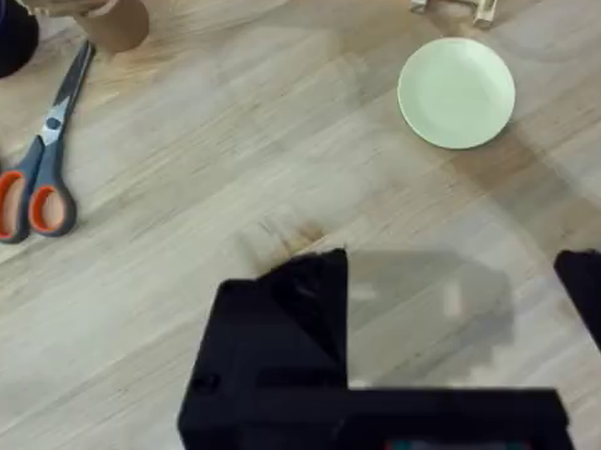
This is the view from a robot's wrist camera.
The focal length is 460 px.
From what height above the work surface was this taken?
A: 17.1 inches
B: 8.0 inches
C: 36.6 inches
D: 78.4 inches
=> A: 17.1 inches
